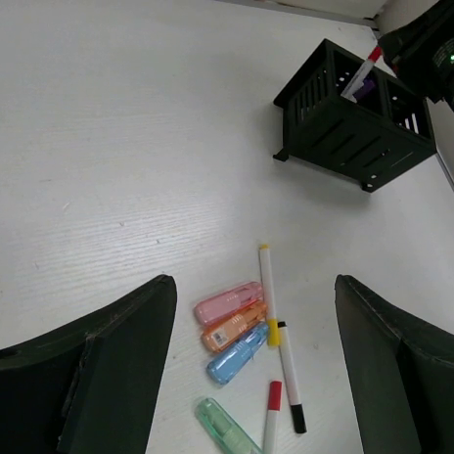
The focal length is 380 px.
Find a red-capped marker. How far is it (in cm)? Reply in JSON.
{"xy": [269, 447], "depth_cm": 39.5}
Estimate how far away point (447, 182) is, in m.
0.765
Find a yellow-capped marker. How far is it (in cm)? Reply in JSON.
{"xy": [264, 249], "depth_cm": 47.5}
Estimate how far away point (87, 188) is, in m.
0.393
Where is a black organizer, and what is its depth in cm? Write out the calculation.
Location: (369, 141)
Endpoints: (283, 88), (416, 164)
Size in the image = √((416 − 283)² + (164 − 88)²) = 153 px
Real size ≈ 21.8 cm
Distance = focal length × real size / size in the image = 380 × 21.8 / 153 = 54.1 cm
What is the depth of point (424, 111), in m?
0.542
